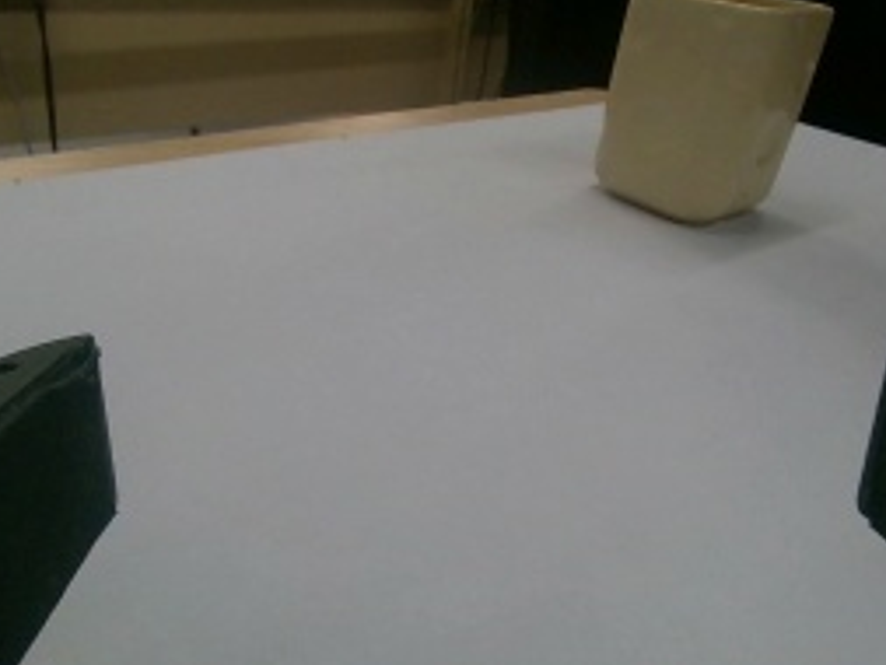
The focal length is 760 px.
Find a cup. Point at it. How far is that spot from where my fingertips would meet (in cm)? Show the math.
Where the fingertips would meet: pixel (474, 367), depth ≈ 11.2 cm
Cup: pixel (719, 47), depth ≈ 36.5 cm
Forward = object depth − fingertip depth = 36.5 − 11.2 = 25.3 cm
Right of the fingertips ≈ 14.1 cm
Down from the fingertips ≈ -15.0 cm
Total distance = √(forward² + right² + down²) = √(25.3² + 14.1² + (-15.0)²) = 32.6 cm
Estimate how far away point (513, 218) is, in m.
0.40
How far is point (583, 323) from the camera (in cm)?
31.1
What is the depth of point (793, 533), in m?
0.22
